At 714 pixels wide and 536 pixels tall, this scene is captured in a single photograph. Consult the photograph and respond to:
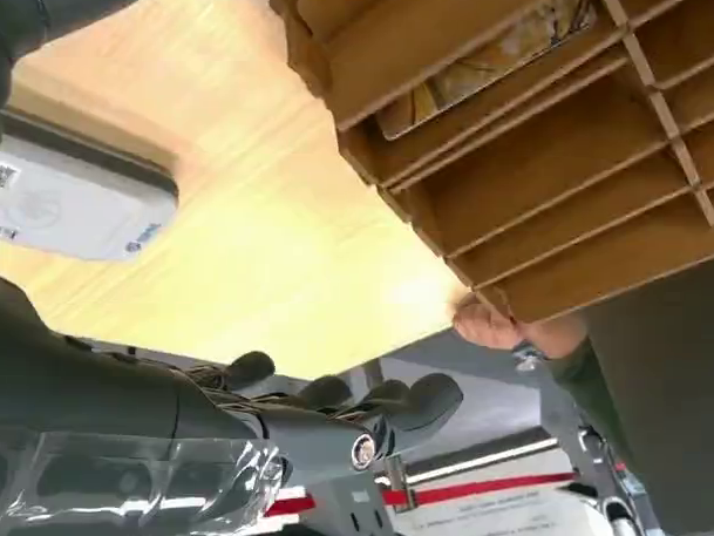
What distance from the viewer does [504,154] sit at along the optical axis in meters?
0.248

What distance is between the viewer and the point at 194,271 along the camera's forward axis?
0.420m

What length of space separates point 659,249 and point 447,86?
0.128 meters

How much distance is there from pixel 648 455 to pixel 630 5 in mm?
237

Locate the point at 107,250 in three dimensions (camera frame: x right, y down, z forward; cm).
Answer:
(-16.7, -1.2, 33.0)

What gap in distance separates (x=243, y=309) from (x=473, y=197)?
0.312 m

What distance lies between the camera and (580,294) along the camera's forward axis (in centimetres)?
25.6

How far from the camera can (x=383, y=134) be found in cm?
22.6

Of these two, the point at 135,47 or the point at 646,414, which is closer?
the point at 135,47

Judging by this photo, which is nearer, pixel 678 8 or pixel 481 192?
pixel 678 8

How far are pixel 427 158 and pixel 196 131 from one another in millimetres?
148

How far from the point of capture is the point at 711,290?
0.310 metres

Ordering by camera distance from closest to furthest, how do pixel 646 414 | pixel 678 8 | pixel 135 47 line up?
pixel 678 8 → pixel 135 47 → pixel 646 414

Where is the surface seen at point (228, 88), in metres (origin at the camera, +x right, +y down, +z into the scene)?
(-0.070, -0.097, 0.271)

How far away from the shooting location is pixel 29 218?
0.942 feet

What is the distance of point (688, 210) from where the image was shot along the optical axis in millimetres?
237

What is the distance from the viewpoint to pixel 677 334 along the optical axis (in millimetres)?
310

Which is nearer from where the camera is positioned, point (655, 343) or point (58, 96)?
point (58, 96)

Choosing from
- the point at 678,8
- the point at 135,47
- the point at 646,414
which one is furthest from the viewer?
the point at 646,414

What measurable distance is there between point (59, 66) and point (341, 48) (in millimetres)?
139

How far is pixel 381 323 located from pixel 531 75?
0.439 m

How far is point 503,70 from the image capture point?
0.196 meters

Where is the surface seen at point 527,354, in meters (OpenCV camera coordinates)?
(1.171, 0.601, 3.559)
